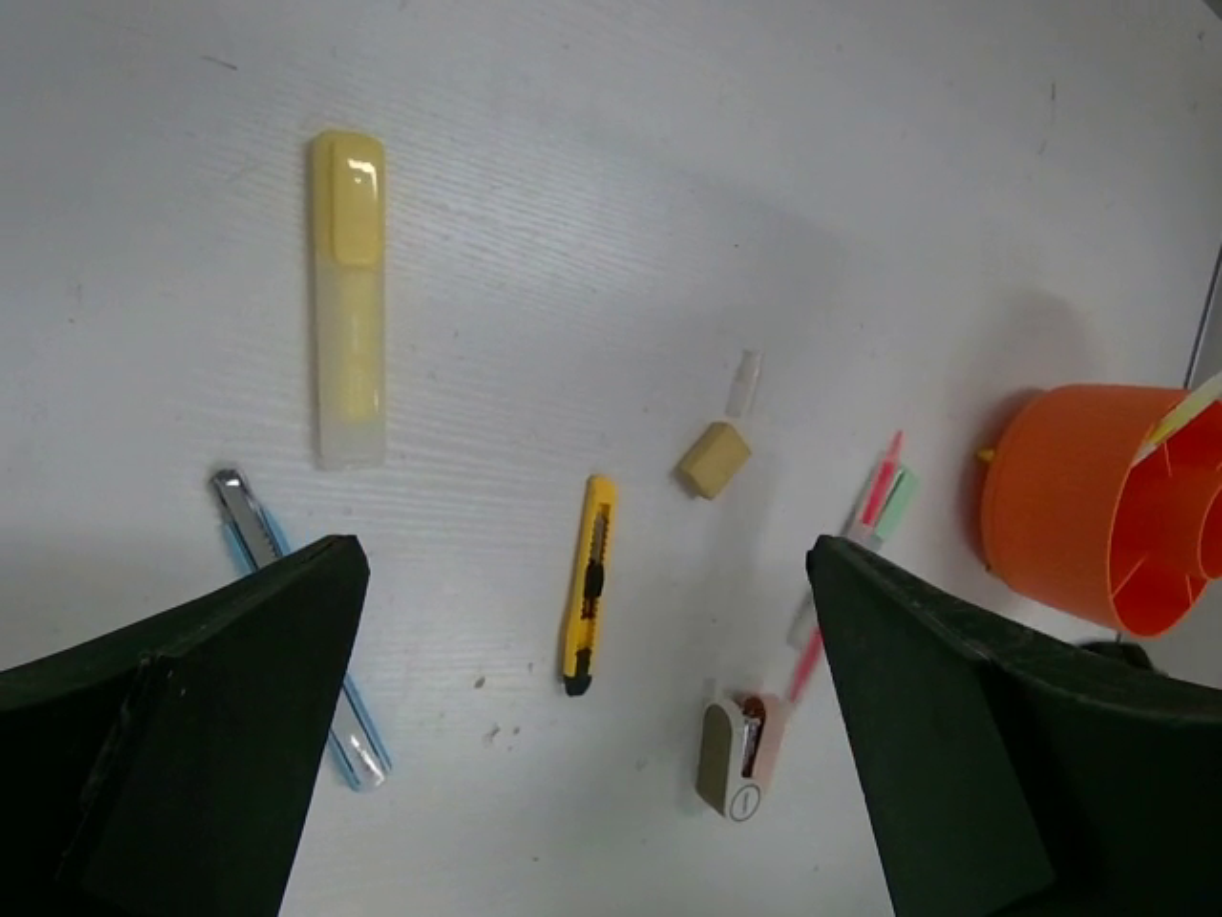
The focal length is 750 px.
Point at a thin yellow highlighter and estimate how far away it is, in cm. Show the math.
Position in the image: (350, 161)
Opposite edges: (348, 132), (348, 467)
Size in the image = 467 - 132 = 335 px
Real size ~ 11.8 cm
Distance = focal length * real size / size in the image = 750 * 11.8 / 335 = 26.4 cm
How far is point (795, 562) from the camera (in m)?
0.414
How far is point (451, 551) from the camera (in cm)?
31.2
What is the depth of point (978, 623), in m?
0.096
